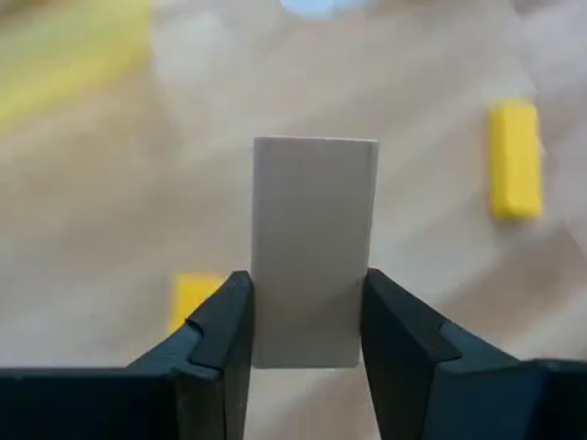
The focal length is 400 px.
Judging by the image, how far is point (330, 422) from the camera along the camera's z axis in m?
0.209

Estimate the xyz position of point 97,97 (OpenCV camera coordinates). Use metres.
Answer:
(-0.112, -0.070, 0.218)

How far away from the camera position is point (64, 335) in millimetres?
189

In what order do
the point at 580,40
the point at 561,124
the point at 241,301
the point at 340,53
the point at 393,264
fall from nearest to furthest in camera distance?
1. the point at 241,301
2. the point at 393,264
3. the point at 340,53
4. the point at 561,124
5. the point at 580,40

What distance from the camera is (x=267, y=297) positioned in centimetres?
9.7

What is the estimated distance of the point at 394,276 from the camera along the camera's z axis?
0.235 meters

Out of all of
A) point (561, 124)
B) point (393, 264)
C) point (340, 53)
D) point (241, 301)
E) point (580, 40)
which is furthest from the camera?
point (580, 40)

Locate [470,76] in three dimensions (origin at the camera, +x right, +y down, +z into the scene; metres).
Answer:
(0.121, -0.099, 0.279)

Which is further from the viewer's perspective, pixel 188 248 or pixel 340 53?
pixel 340 53

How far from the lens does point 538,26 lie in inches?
11.91

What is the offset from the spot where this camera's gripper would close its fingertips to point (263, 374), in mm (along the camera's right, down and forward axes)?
(-19, 61, 97)

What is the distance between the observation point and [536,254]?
260mm

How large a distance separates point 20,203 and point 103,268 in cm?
5.5

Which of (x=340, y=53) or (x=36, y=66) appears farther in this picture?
(x=340, y=53)

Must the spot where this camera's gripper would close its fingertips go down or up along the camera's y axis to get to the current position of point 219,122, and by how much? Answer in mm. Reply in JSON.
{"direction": "up", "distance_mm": 77}

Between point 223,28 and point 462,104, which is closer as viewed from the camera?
point 223,28

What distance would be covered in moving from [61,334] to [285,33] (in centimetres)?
21.8

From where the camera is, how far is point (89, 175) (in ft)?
0.684

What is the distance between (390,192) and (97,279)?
0.572ft

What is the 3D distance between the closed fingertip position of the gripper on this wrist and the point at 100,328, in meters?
0.136

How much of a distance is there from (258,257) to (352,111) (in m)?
0.180

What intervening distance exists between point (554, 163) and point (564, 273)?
75 mm

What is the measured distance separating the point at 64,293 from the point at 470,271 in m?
0.230

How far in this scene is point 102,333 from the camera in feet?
0.634

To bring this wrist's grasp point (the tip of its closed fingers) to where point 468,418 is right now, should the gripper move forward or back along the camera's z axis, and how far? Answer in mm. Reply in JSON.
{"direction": "back", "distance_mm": 54}

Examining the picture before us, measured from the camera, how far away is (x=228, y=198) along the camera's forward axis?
223 mm

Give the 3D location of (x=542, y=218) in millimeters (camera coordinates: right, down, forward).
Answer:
(162, -1, 267)
